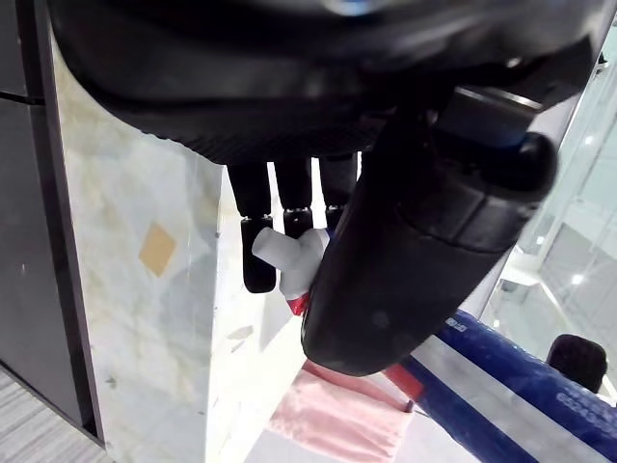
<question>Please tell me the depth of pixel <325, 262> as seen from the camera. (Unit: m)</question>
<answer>0.078 m</answer>
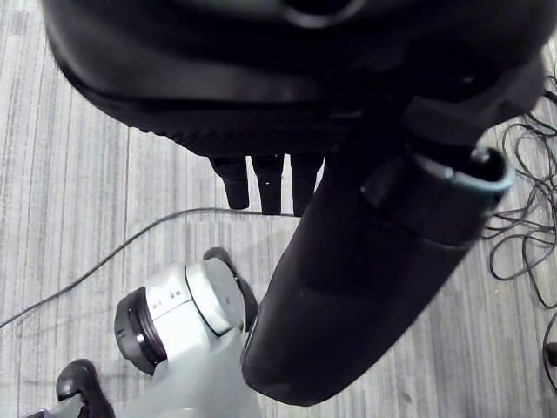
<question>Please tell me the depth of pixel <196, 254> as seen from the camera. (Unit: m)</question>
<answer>0.575 m</answer>
